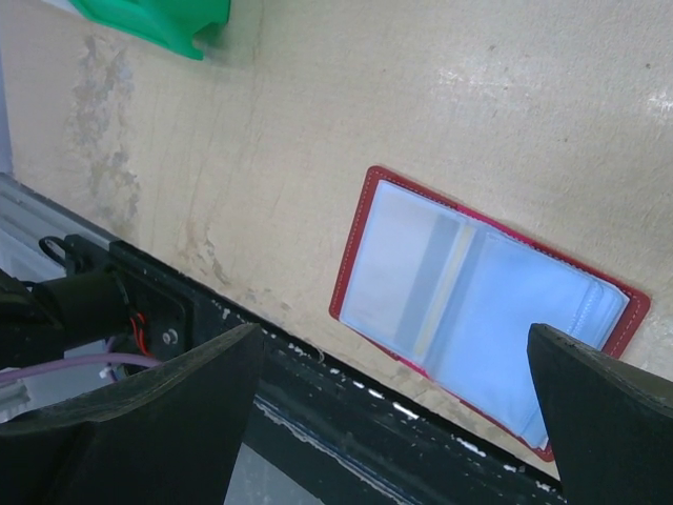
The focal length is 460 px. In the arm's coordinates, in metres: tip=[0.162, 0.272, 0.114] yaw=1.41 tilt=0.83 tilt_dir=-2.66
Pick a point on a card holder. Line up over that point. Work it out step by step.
Card holder: pixel (460, 300)
Spot straight below the gripper: (499, 281)
Gap right in the image: about -0.021 m
Gap up in the image: about -0.014 m
Image right, in the arm's axes = (cos(yaw), sin(yaw)) = (cos(1.41), sin(1.41)) = (0.160, 0.987)
Image up, in the arm's axes = (-sin(yaw), cos(yaw)) = (-0.987, 0.160)
Move = gap right * image right + gap up * image up = -0.021 * (0.160, 0.987) + (-0.014) * (-0.987, 0.160) = (0.010, -0.023) m
Goal = tip + move = (0.162, 0.272) + (0.010, -0.023) = (0.172, 0.249) m
Length of the move = sqrt(0.010^2 + (-0.023)^2) = 0.025 m
Lined up before the move (within 0.02 m)? 0.025 >= 0.02, so no
